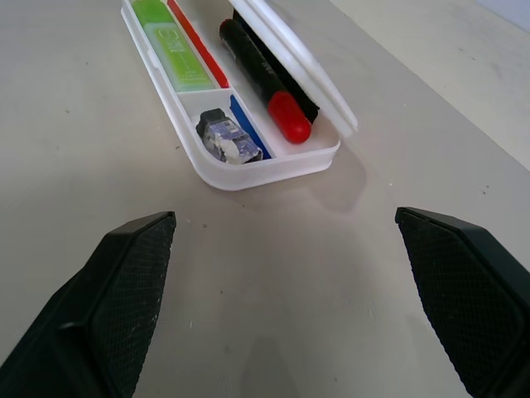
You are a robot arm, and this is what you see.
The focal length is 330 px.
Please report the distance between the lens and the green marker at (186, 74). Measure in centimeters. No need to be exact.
Maybe 20 cm.
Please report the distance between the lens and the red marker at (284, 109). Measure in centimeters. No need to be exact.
Maybe 20 cm.
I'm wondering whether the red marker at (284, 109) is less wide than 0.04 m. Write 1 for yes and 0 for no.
1
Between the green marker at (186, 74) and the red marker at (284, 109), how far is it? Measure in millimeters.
I get 63 mm.
